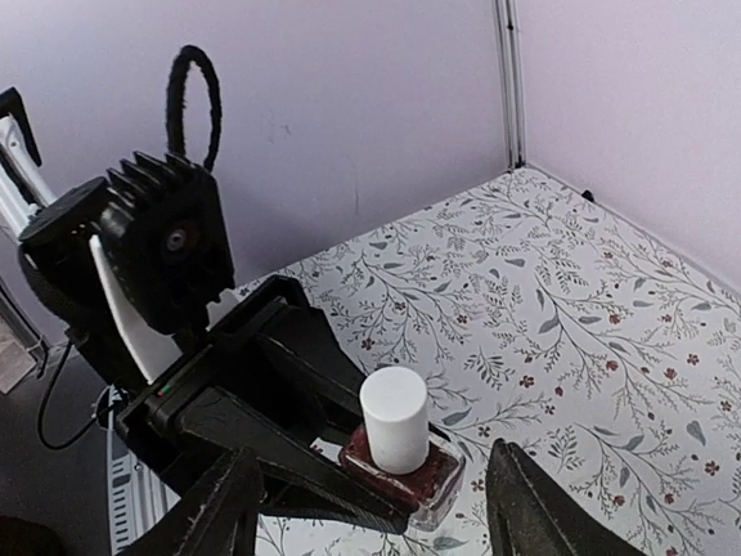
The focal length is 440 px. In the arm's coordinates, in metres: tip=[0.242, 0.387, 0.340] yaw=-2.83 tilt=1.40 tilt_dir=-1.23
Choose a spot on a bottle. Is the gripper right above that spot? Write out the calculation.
Bottle: at (393, 452)
Going straight down, the gripper lands at: (391, 509)
Error right in the picture ~ 0.006 m
Error up in the picture ~ 0.005 m
Picture right, in the arm's axes = (cos(yaw), sin(yaw)) = (cos(-2.83), sin(-2.83)) = (-0.952, -0.307)
Picture up, in the arm's axes = (-sin(yaw), cos(yaw)) = (0.307, -0.952)
Move = error right * picture right + error up * picture up = 0.006 * (-0.952, -0.307) + 0.005 * (0.307, -0.952) = (-0.004, -0.007) m
New position = tip + move = (0.242, 0.387) + (-0.004, -0.007) = (0.238, 0.380) m
Length of the move = sqrt((-0.004)**2 + (-0.007)**2) = 0.008 m
Lined up (within 0.02 m)? 0.008 < 0.02, so yes
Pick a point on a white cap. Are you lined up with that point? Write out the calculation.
White cap: at (393, 394)
Going straight down, the gripper lands at: (391, 509)
Error right in the picture ~ 0.009 m
Error up in the picture ~ 0.012 m
Picture right, in the arm's axes = (cos(yaw), sin(yaw)) = (cos(-2.83), sin(-2.83)) = (-0.952, -0.307)
Picture up, in the arm's axes = (-sin(yaw), cos(yaw)) = (0.307, -0.952)
Move = error right * picture right + error up * picture up = 0.009 * (-0.952, -0.307) + 0.012 * (0.307, -0.952) = (-0.005, -0.014) m
New position = tip + move = (0.242, 0.387) + (-0.005, -0.014) = (0.237, 0.373) m
Length of the move = sqrt((-0.005)**2 + (-0.014)**2) = 0.015 m
Lined up (within 0.02 m)? 0.015 < 0.02, so yes
